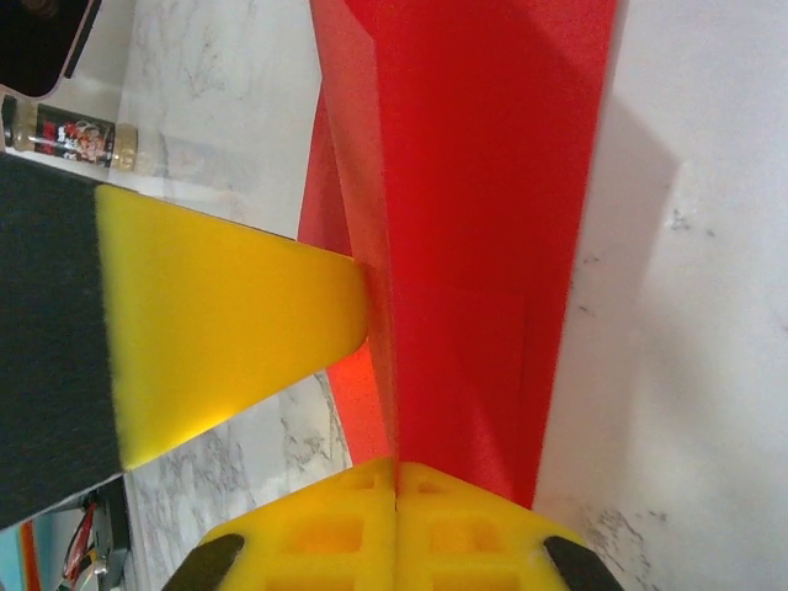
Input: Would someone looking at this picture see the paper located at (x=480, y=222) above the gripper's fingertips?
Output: Yes.
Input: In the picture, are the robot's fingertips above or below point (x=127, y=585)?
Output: The robot's fingertips appear above point (x=127, y=585) in the picture.
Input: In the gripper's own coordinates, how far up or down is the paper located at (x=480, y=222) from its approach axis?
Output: It's 46 mm up in the gripper's frame.
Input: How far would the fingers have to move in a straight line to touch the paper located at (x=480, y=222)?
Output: It measures 54 mm.
